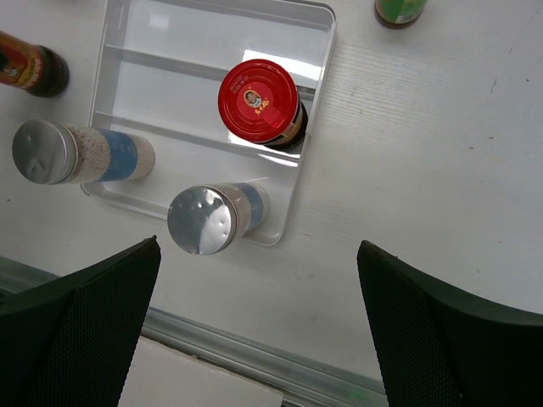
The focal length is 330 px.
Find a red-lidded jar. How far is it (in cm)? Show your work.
Position in the image: (260, 106)
Opposite edges: (224, 122), (297, 92)
Apparent size = √((297 − 224)² + (122 − 92)²) = 79 px
Real size ≈ 6.4 cm
Depth = focal length × real size ÷ apparent size = 330 × 6.4 ÷ 79 = 26.7 cm
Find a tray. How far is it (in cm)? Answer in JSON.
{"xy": [168, 51], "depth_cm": 41.5}
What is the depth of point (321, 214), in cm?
40.5
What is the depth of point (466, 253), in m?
0.377
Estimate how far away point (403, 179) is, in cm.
38.3
